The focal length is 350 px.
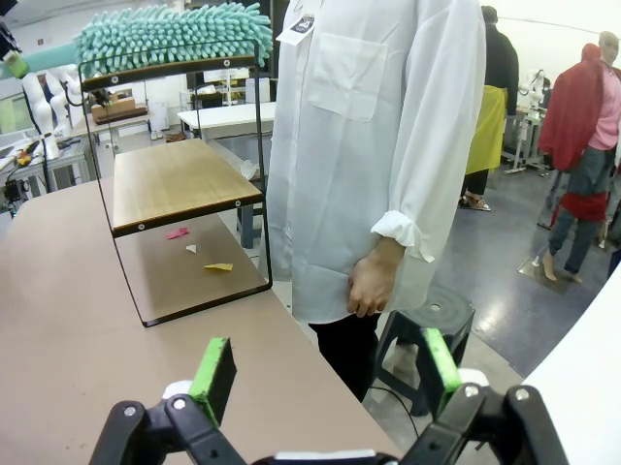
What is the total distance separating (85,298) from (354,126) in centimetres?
54.0

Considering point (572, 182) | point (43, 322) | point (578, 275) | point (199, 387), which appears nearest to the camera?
point (199, 387)

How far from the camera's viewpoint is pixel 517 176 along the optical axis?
11.731 ft

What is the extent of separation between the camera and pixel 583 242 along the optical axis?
66.54 inches

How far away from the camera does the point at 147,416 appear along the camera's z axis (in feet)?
0.284

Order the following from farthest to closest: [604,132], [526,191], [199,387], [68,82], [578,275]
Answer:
[526,191], [68,82], [578,275], [604,132], [199,387]

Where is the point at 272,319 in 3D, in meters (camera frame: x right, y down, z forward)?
(-0.055, 0.109, 0.490)

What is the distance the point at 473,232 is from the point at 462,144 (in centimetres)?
215.0

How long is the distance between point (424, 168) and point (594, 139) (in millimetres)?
1715

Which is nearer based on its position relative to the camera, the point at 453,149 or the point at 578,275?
the point at 453,149

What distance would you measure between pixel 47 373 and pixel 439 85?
0.698 meters

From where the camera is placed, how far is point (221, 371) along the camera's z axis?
0.385 feet

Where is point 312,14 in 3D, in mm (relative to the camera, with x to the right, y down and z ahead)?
(4, -411, 533)

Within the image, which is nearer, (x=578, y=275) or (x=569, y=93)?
(x=569, y=93)

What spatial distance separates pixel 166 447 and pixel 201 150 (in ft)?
2.110

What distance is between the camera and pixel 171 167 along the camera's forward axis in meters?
0.573

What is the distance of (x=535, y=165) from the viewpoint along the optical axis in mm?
3791

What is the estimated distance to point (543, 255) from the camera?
1.961 m

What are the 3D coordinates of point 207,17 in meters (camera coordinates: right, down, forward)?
(-0.129, -0.280, 0.358)

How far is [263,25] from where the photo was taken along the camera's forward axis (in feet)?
1.283

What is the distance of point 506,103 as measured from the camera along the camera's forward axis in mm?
2286

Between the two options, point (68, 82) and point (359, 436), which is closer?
point (359, 436)
